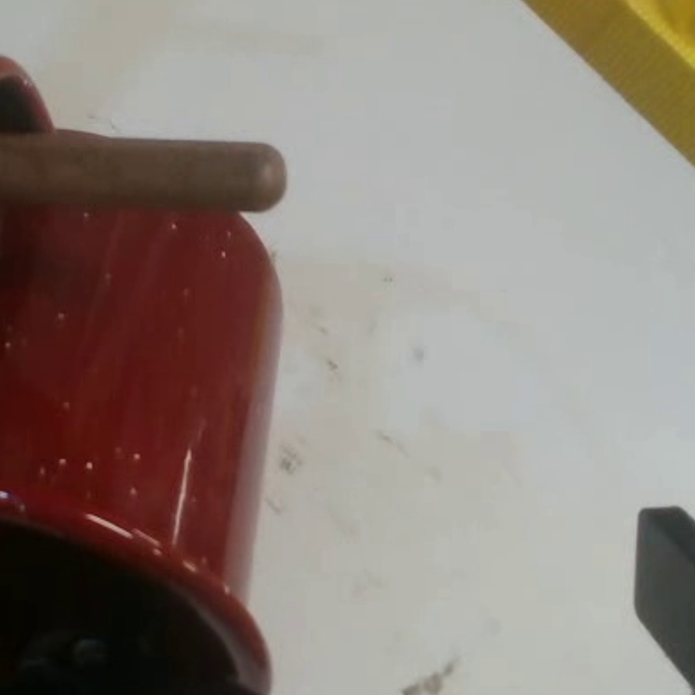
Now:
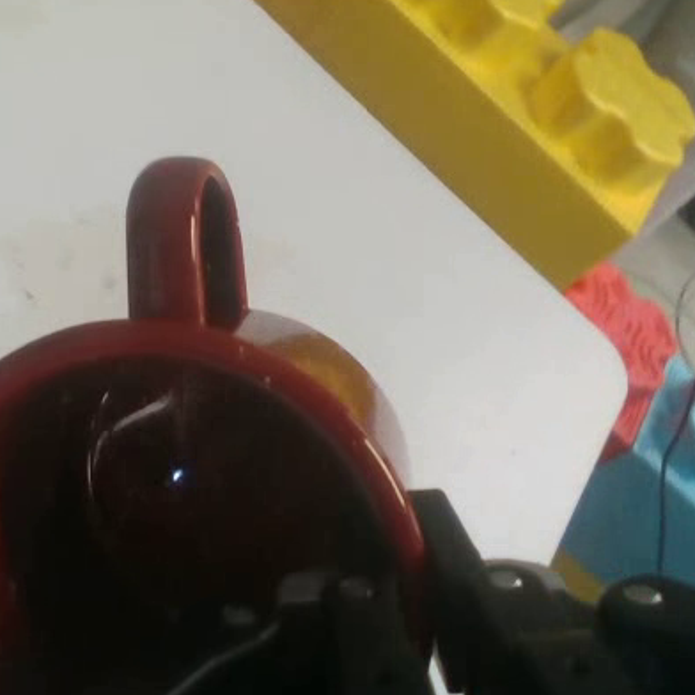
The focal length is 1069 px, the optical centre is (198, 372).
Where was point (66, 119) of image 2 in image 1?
[363, 152]
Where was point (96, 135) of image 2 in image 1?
[395, 171]
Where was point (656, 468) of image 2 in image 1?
out of view
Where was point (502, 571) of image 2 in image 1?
on the gripper
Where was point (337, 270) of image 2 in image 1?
[668, 342]
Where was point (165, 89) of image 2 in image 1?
[467, 122]
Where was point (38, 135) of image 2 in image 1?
[333, 169]
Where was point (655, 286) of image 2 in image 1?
out of view
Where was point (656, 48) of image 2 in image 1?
out of view
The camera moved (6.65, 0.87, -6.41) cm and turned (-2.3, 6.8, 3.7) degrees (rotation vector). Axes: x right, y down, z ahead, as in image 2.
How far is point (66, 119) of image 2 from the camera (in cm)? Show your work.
Match in image 1: (363, 152)
Lens distortion: small
With the camera's turn undone = (363, 152) rotated by (2.3, -6.8, -3.7) degrees = (220, 103)
Disparity in x = 220 − 66 = 154 px
Pixels from centre = 220 − 198 = 22 px
Depth = (focal length × move right − pixels from centre × move ahead) / disparity = (1069 × 6.65 − 22 × (-6.41)) / 154 = (7108.85 − (-141.02)) / 154 = 7249.87 / 154 = 47.1 cm
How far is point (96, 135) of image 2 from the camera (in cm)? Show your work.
Match in image 1: (395, 171)
Lens distortion: small
With the camera's turn undone = (395, 171) rotated by (2.3, -6.8, -3.7) degrees = (253, 121)
Disparity in x = 253 − 96 = 157 px
Pixels from centre = 253 − 198 = 55 px
Depth = (focal length × move right − pixels from centre × move ahead) / disparity = (1069 × 6.65 − 55 × (-6.41)) / 157 = (7108.85 − (-352.55)) / 157 = 7461.4 / 157 = 47.5 cm
